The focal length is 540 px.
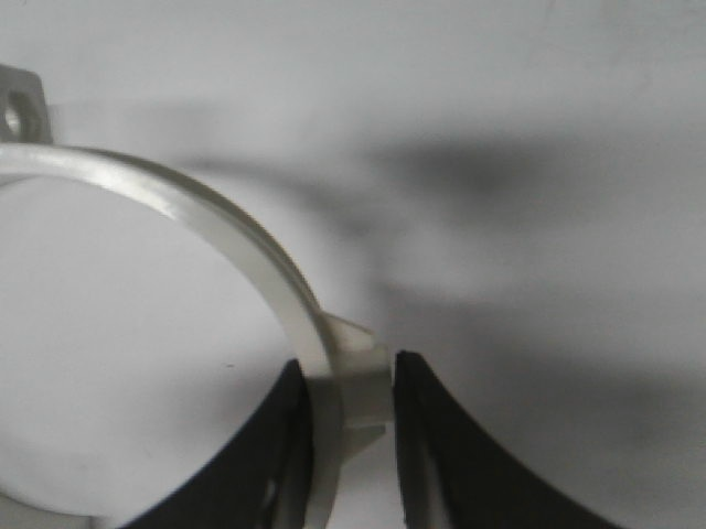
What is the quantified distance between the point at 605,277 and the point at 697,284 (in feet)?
0.088

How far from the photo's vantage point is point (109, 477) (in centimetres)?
16.7

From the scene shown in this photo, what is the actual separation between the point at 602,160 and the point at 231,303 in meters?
0.117

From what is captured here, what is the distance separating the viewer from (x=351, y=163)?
0.161m

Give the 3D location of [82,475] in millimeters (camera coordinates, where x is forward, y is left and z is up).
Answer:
(167, 82, -68)

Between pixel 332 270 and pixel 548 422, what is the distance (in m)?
0.080

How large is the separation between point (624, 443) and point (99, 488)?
16.0 centimetres

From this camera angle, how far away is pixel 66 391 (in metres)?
0.166

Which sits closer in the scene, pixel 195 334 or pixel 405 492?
pixel 405 492

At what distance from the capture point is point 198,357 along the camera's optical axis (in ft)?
0.538

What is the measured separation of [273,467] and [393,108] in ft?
0.374

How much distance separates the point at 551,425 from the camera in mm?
166

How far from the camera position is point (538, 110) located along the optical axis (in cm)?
15.8

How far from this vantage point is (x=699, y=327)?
0.532ft

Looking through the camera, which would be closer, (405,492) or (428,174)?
(405,492)

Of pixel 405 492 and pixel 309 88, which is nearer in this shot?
pixel 405 492

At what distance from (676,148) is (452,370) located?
9.2 centimetres

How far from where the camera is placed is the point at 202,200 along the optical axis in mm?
99

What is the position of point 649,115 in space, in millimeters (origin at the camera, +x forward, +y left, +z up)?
(158, -86, 39)

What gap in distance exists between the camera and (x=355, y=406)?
0.334 ft

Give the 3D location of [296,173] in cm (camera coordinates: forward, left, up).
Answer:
(16.2, 1.6, 2.3)
